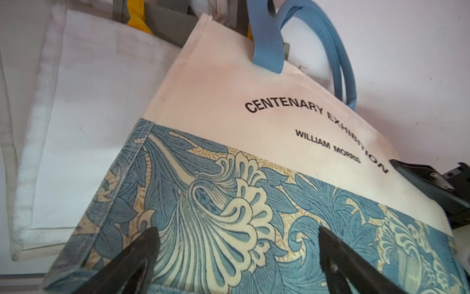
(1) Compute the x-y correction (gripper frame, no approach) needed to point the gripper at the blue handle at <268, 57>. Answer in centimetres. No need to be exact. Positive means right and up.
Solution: [4, 9]
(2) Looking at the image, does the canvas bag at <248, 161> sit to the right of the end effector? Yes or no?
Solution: yes
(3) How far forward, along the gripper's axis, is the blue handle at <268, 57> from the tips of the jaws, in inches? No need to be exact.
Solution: 6
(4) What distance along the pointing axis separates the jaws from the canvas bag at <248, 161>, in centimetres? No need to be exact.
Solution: 6
